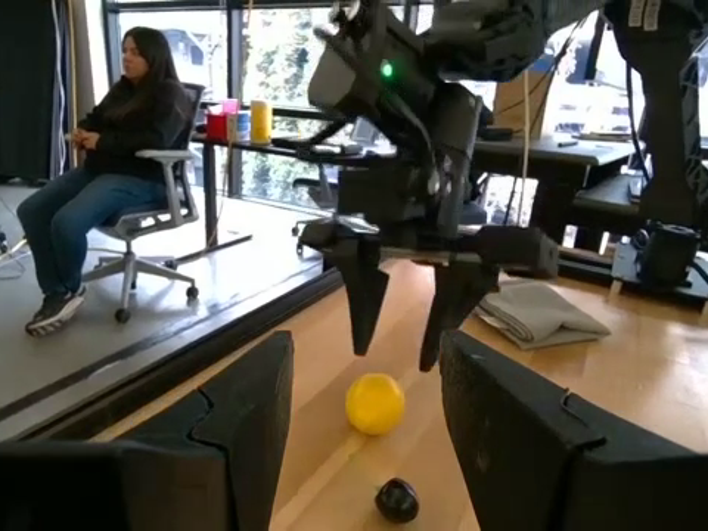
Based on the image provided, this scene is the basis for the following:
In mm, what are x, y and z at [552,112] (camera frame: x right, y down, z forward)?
(472, -365, 1171)

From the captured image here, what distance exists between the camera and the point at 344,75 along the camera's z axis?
0.31 metres

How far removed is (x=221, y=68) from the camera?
352.3 cm

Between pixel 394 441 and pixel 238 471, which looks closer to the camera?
pixel 238 471

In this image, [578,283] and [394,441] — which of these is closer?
[394,441]

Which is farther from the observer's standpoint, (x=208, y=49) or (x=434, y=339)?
(x=208, y=49)

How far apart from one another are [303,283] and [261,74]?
331.4cm

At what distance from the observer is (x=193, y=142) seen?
2.41 meters

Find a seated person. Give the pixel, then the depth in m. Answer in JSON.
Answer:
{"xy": [123, 162], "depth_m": 1.953}

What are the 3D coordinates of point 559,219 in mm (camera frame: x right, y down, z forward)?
(422, -96, 1010)

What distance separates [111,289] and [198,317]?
56.3 cm

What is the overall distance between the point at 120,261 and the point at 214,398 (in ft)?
8.14

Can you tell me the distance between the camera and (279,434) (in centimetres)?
8.8

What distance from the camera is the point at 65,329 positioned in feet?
6.49

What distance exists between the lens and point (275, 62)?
135.88 inches

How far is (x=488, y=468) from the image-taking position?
81mm

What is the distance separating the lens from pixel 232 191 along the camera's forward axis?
3.67m

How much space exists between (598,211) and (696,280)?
1.005 feet
